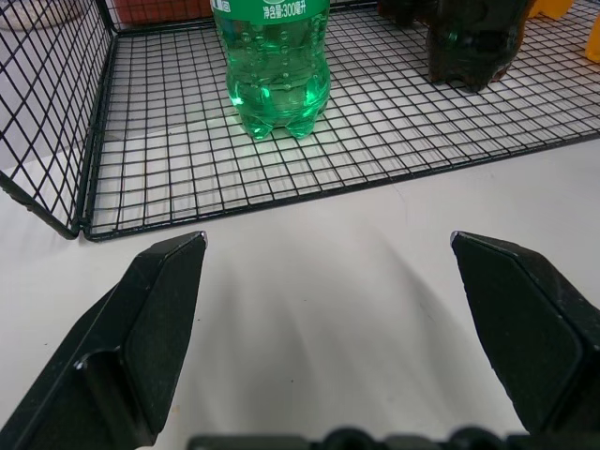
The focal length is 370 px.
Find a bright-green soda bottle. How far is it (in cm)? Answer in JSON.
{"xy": [272, 37], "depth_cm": 17.9}
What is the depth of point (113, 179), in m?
0.21
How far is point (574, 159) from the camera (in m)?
0.21
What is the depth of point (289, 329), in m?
0.14
